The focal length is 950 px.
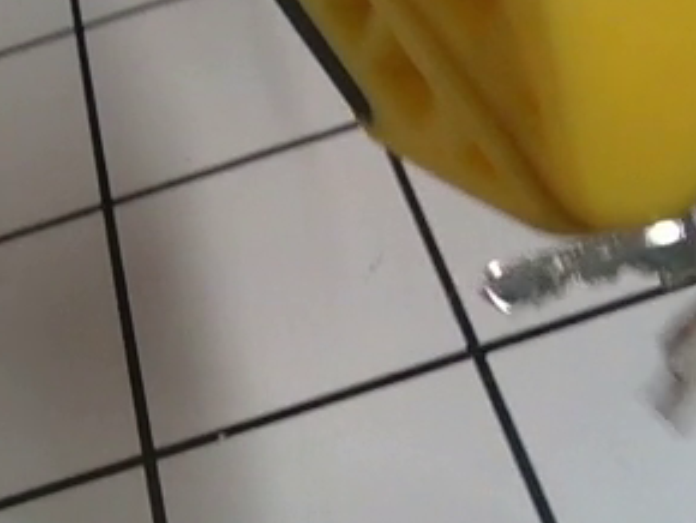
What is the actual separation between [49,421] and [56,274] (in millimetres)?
55

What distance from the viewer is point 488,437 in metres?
0.26

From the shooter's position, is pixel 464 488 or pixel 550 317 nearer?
pixel 464 488

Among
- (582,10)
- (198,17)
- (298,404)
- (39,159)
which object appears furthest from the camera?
(198,17)

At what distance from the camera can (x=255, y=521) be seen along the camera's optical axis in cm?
25.9

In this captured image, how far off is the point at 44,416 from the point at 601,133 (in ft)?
0.77

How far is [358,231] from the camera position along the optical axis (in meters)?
0.31

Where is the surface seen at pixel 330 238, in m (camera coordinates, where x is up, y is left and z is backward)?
(0.007, 0.006, -0.309)

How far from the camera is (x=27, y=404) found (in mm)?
291

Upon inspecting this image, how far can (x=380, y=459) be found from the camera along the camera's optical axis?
264mm

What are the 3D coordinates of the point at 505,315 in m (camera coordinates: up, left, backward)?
(-0.016, -0.046, -0.283)

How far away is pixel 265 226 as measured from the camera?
1.038ft

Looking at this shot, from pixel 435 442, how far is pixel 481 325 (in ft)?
0.13

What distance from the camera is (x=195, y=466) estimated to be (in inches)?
10.66

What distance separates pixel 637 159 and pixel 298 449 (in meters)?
0.19

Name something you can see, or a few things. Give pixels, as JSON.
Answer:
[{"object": "key", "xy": [596, 265]}]

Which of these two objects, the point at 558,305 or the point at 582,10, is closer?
the point at 582,10

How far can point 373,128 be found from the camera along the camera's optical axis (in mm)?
123
